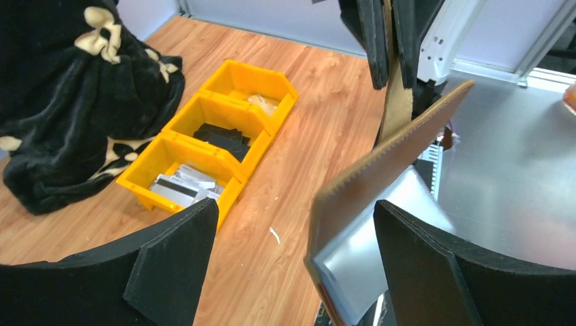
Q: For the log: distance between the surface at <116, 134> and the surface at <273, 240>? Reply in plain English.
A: The distance of the surface at <116, 134> from the surface at <273, 240> is about 34.5 centimetres.
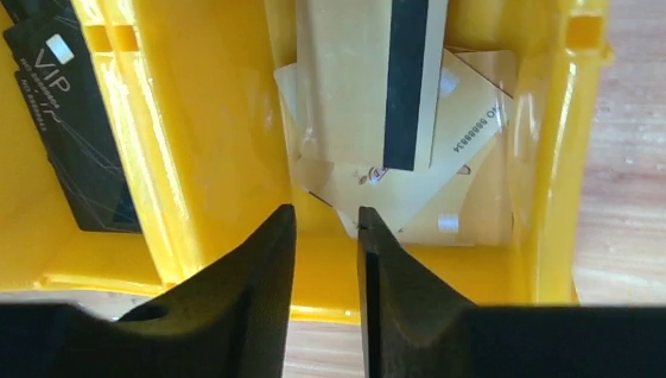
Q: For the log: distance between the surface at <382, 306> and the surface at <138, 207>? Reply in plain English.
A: The distance of the surface at <382, 306> from the surface at <138, 207> is about 10.8 centimetres.
